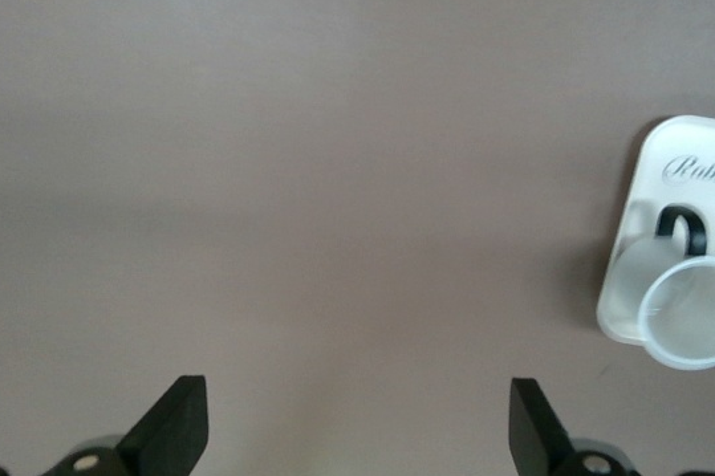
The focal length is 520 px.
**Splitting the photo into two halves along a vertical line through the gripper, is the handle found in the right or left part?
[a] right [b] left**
a

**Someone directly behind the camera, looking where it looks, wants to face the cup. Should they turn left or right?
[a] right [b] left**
a

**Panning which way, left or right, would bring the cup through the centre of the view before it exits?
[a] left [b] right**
b

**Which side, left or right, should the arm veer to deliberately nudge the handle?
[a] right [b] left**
a

